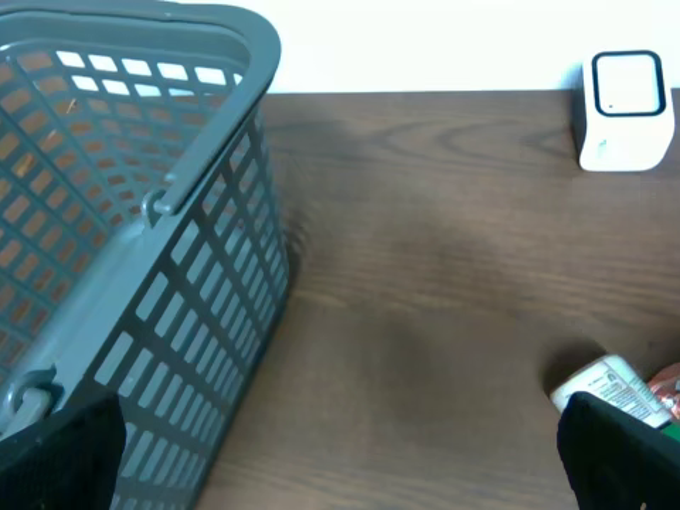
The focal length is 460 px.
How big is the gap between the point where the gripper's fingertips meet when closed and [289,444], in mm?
355

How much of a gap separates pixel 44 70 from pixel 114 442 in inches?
15.92

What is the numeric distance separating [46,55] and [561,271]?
51.9cm

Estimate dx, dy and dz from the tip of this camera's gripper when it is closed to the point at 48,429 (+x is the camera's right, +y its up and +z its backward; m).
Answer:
(-0.047, 0.005, 0.020)

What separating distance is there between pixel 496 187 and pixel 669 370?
0.255 m

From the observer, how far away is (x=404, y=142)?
0.606 metres

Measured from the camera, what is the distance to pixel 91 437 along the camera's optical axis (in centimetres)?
8.7

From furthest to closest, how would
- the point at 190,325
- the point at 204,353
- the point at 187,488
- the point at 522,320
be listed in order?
1. the point at 522,320
2. the point at 187,488
3. the point at 204,353
4. the point at 190,325

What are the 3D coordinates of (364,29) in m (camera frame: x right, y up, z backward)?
(0.032, 0.294, -0.596)

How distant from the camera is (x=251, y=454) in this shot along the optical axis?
0.418 m

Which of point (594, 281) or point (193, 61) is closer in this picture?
point (193, 61)

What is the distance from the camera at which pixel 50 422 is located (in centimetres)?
7.7

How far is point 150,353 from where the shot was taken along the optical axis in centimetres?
25.5

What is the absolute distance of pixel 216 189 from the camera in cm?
27.6

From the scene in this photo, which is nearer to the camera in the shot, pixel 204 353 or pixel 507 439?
pixel 204 353

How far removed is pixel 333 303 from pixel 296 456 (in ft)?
0.508

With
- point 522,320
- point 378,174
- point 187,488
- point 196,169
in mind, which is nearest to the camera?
point 196,169

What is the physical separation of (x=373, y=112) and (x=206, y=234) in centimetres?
43.4

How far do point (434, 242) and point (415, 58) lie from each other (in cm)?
27.2

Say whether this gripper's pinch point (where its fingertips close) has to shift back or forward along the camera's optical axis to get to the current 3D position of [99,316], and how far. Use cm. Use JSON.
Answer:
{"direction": "forward", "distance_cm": 11.1}

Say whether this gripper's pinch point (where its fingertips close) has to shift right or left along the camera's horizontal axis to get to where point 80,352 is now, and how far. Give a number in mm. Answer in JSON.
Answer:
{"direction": "left", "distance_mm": 111}

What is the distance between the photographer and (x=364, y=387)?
1.437 feet

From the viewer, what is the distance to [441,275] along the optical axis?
19.38 inches

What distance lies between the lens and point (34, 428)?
7.4 centimetres

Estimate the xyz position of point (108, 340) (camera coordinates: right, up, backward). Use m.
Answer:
(-0.103, -0.038, -0.203)

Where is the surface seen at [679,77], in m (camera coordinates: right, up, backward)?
(0.435, 0.228, -0.586)

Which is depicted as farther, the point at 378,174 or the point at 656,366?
the point at 378,174
